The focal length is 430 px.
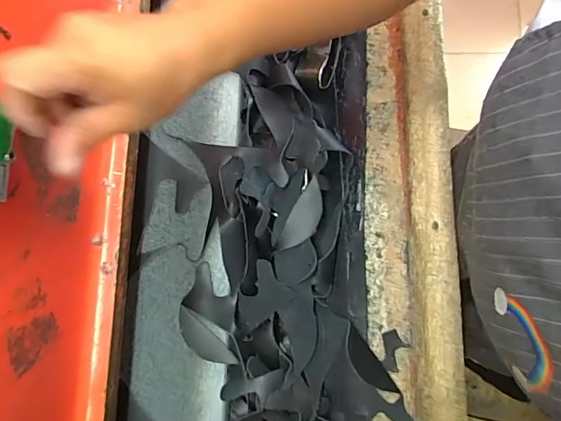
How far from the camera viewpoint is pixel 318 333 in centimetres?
45.4

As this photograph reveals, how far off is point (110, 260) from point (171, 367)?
128 mm

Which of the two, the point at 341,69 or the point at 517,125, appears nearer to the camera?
the point at 517,125

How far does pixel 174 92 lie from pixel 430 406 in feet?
1.16

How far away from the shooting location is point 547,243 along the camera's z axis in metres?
0.23

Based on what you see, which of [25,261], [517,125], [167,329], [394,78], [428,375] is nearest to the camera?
[517,125]

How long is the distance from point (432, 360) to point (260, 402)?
17.2 centimetres

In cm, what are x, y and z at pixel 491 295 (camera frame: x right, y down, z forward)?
(14.1, 5.7, 28.9)

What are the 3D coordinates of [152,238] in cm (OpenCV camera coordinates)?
(-14.1, 3.1, 47.2)

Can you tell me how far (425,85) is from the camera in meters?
0.45

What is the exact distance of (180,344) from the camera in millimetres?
445

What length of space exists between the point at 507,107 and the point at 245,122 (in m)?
0.30

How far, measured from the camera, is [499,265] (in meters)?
0.27

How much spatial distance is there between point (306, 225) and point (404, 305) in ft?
0.44

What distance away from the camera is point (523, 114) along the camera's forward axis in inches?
9.96

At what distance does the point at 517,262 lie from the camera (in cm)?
25.7

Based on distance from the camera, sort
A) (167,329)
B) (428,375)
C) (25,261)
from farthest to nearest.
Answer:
(167,329) > (428,375) > (25,261)

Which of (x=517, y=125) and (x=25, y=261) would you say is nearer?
(x=517, y=125)

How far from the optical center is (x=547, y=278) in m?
0.24

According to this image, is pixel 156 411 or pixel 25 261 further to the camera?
pixel 156 411

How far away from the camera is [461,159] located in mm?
544

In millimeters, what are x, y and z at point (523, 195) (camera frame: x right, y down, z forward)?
(141, -8, 250)

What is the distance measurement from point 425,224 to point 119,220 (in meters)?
0.30
